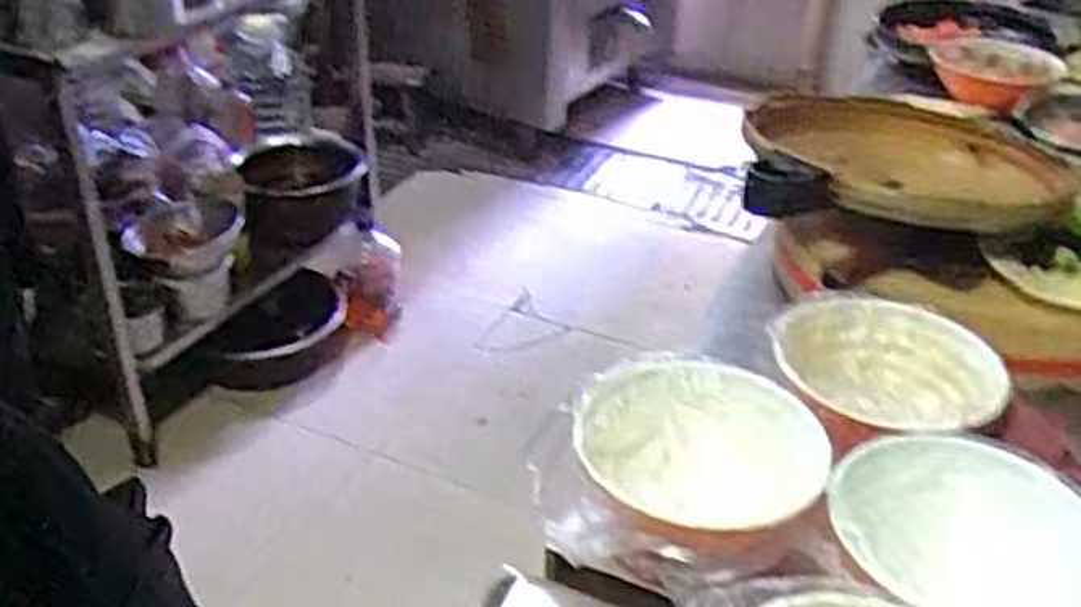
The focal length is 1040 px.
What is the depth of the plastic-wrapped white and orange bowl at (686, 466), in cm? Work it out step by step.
Edges: (570, 446), (832, 446)
Actual size ≈ 20.0 cm
Size in the image = 832 − 570 = 262 px
Distance = focal length × actual size / size in the image = 1040 × 20.0 / 262 = 79.4 cm
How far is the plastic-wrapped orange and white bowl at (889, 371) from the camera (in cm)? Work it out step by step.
Edges: (767, 327), (1010, 400)
Actual size ≈ 21.3 cm
Size in the image = √((1010 − 767)² + (400 − 327)²) = 254 px
Distance = focal length × actual size / size in the image = 1040 × 21.3 / 254 = 87.2 cm
